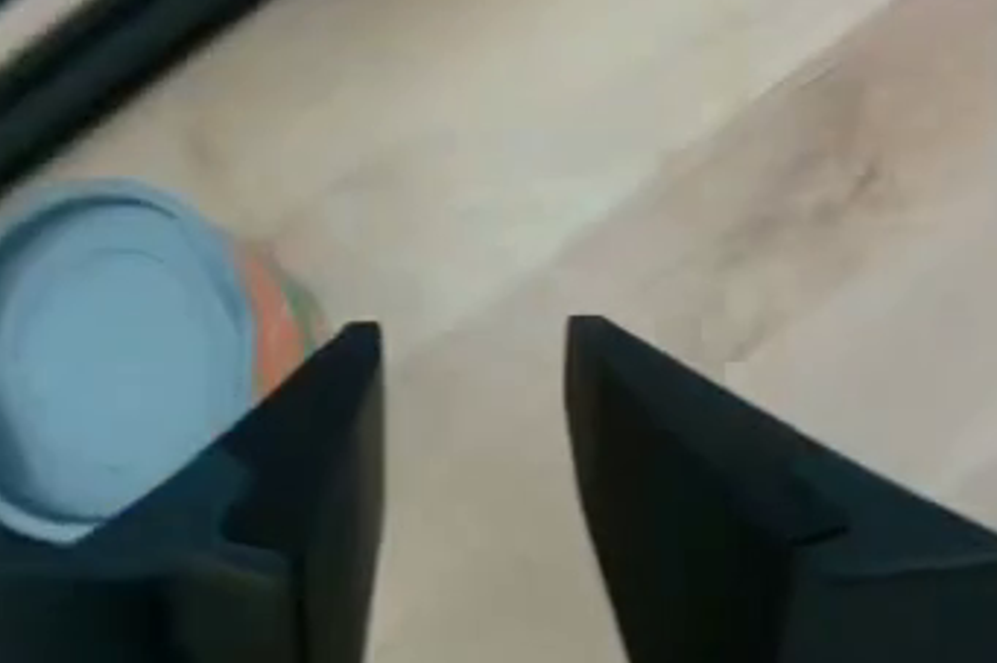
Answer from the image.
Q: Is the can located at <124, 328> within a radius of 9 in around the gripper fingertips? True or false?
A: true
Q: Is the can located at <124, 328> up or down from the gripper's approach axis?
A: down
